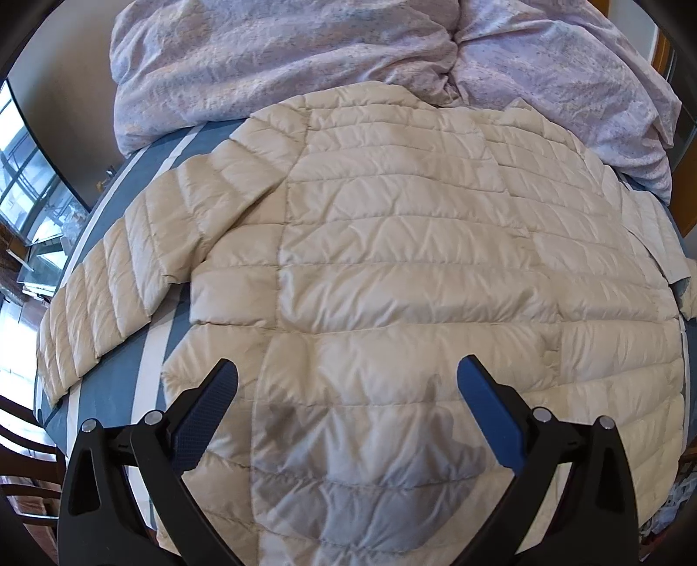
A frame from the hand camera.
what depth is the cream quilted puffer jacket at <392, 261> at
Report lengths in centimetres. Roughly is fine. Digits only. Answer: 17
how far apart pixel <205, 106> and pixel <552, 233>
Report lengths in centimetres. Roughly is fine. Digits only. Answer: 47
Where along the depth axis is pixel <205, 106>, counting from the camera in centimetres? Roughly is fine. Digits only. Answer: 30
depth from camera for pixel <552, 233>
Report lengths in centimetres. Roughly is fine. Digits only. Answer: 19
